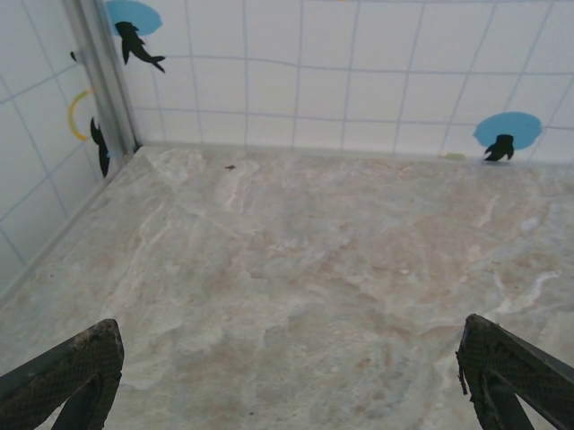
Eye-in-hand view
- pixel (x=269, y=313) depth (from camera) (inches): 11.8
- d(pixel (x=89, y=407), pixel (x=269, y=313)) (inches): 8.8
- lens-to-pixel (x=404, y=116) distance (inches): 19.8
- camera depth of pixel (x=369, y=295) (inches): 12.4
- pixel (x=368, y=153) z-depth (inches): 21.5
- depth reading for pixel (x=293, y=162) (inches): 19.2
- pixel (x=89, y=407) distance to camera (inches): 3.2
